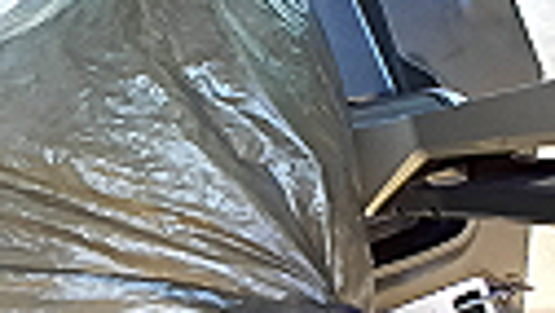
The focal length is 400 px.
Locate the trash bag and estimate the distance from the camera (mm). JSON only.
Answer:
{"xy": [151, 152], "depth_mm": 129}

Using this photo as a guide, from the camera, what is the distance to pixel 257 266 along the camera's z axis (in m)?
0.119

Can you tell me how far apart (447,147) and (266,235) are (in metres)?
0.167

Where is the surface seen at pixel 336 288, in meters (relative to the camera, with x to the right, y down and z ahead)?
(0.018, 0.041, 0.128)

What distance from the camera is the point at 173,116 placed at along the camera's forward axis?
13.6 cm

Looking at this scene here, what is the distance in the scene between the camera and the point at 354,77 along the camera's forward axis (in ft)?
1.704

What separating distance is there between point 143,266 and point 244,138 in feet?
0.170

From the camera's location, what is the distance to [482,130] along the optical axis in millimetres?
232

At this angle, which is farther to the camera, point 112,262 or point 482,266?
point 482,266

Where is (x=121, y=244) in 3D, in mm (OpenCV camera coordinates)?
(-47, 27, 119)

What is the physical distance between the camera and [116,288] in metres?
0.115

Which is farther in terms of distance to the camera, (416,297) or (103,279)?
(416,297)

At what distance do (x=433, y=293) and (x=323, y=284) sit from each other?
0.407m

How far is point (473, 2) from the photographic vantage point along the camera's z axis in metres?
0.561

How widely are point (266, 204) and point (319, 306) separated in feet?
0.108

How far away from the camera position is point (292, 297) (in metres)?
0.119

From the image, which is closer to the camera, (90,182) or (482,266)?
(90,182)

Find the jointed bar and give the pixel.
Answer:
[504, 116]

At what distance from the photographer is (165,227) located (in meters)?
0.121
